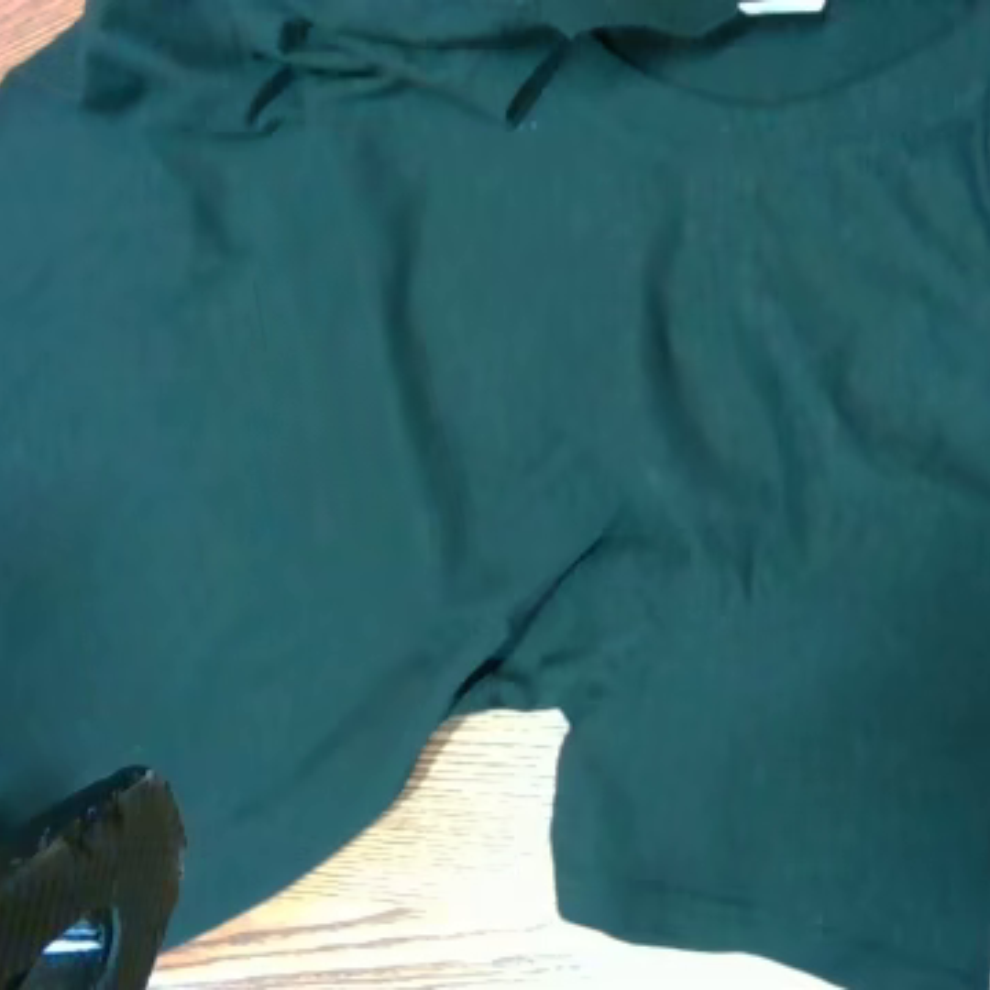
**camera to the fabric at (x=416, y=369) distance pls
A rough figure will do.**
About 377 mm

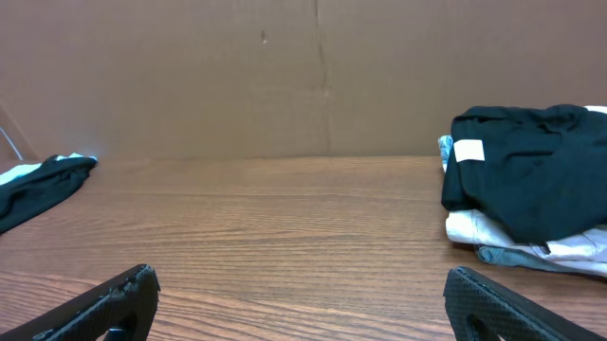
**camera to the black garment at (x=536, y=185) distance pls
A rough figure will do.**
About 295 mm

